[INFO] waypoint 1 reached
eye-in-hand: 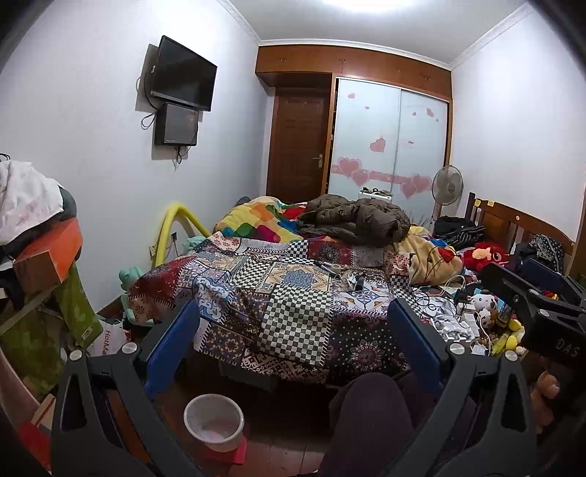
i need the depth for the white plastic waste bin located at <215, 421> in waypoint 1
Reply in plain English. I'd estimate 0.57 m.
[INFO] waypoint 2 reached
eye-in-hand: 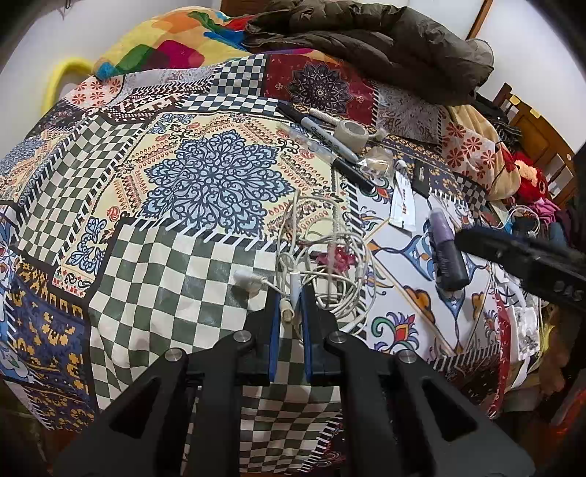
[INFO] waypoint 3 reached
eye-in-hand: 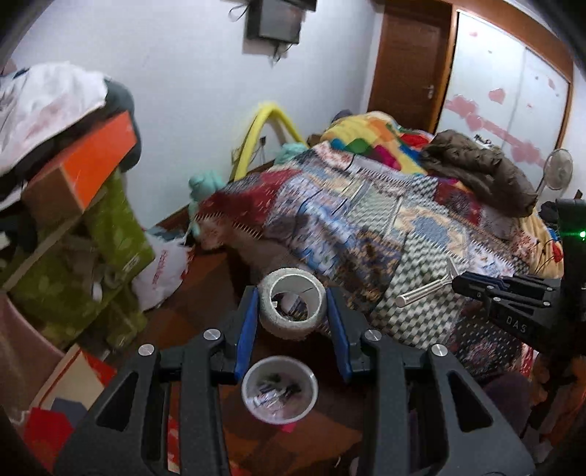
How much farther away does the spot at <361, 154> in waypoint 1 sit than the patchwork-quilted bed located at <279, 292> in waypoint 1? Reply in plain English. Around 1.74 m deeper.
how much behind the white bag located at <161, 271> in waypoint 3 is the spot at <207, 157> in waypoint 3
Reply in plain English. Depth difference is 0.35 m.
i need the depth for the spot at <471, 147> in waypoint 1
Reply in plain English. Roughly 1.66 m.
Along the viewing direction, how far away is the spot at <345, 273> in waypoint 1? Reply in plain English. About 0.84 m.
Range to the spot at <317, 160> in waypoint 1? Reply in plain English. It's about 3.15 m away.
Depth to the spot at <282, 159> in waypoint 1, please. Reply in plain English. Its depth is about 3.25 m.
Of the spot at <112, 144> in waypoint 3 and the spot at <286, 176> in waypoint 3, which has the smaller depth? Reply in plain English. The spot at <112, 144> in waypoint 3 is nearer the lens.
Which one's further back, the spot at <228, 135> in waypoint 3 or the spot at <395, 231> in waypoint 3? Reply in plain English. Farther: the spot at <228, 135> in waypoint 3
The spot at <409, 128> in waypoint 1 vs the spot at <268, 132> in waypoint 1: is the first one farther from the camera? no
